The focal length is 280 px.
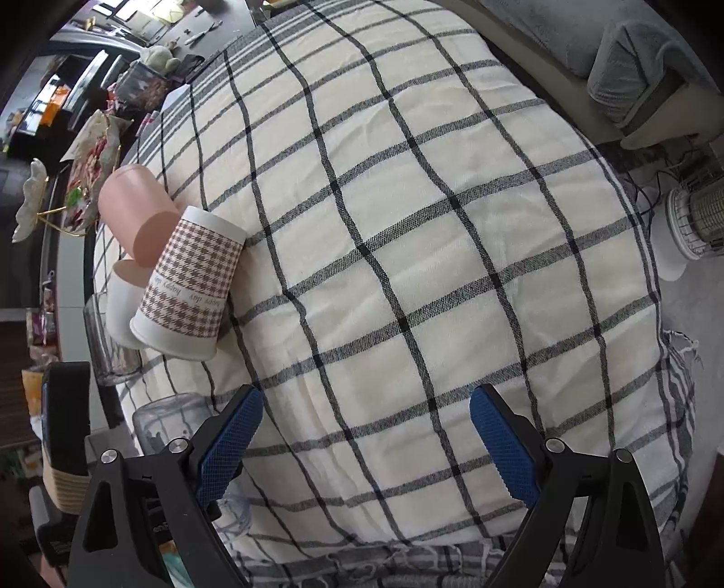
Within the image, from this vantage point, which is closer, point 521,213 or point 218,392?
point 521,213

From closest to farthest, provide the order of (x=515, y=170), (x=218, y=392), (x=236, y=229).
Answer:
(x=515, y=170), (x=236, y=229), (x=218, y=392)

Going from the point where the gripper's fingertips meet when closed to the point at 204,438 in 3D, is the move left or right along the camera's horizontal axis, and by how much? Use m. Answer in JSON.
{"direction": "left", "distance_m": 0.053}

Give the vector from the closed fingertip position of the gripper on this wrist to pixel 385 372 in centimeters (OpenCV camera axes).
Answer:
(1.0, -0.1, 3.3)

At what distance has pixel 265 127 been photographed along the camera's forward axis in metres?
0.186

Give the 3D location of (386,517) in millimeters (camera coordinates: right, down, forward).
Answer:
(15, 149, 162)

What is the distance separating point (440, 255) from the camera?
5.99 inches

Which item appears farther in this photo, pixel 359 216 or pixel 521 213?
pixel 359 216

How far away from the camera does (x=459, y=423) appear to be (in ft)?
0.491

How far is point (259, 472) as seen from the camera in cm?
18.9

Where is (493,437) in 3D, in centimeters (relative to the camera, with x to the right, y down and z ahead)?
(4.5, 4.5, 8.4)

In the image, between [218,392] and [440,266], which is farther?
[218,392]

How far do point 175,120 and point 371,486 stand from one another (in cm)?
44.0

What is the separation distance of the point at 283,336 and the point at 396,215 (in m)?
0.106

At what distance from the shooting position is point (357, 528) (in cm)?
16.8

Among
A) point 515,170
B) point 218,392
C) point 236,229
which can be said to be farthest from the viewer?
point 218,392

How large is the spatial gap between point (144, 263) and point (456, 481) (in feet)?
0.941

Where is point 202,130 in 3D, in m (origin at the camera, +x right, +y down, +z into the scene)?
(-0.171, -0.190, 0.208)

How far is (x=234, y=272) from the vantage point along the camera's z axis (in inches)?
6.97

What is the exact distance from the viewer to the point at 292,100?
0.179 meters

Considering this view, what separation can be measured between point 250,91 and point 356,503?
37.1 centimetres

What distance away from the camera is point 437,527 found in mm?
152

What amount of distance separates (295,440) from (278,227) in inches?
5.94

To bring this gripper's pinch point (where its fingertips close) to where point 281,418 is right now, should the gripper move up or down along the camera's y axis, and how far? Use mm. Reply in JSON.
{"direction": "down", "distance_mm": 40}

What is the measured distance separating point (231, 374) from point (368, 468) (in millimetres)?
123

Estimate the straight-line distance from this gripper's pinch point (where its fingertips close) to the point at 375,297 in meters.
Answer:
0.056

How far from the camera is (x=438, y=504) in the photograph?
152 millimetres
